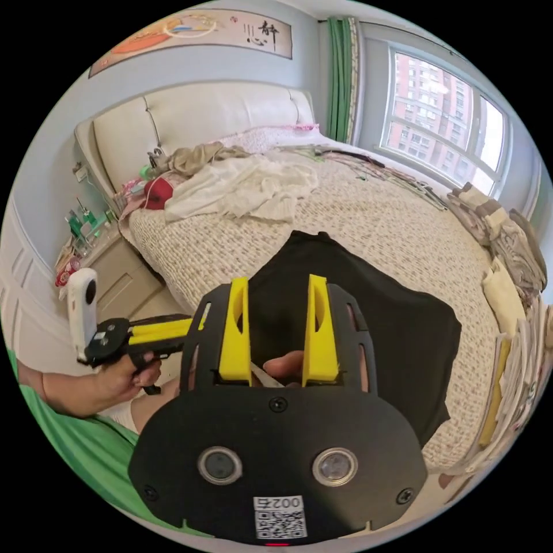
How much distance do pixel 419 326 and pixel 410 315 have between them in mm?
31

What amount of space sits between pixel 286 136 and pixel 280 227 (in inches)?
63.28

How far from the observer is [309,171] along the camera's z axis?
70.9 centimetres

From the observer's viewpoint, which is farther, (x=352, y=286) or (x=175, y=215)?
(x=175, y=215)

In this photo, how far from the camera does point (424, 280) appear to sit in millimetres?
341

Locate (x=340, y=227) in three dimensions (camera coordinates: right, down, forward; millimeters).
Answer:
(193, -165, 469)

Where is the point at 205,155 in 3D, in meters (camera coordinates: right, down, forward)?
(-0.369, -0.628, 0.619)

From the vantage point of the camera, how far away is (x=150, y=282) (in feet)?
3.46

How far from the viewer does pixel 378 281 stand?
13.31 inches

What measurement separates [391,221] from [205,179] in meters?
0.76

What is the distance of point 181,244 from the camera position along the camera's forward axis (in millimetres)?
432

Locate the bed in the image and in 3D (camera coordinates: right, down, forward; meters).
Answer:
[369,213], at (0.347, -0.255, 0.534)

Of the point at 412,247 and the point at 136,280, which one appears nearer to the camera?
the point at 412,247

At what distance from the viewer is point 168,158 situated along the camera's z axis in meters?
0.64

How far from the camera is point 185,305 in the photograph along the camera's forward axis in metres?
0.43

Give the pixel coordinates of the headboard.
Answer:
[201,115]

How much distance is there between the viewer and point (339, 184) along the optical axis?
0.70 metres

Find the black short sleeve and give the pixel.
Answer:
(369,322)

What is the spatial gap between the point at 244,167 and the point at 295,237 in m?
0.49

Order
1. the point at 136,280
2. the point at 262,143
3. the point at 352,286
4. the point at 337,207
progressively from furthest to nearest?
1. the point at 262,143
2. the point at 136,280
3. the point at 337,207
4. the point at 352,286
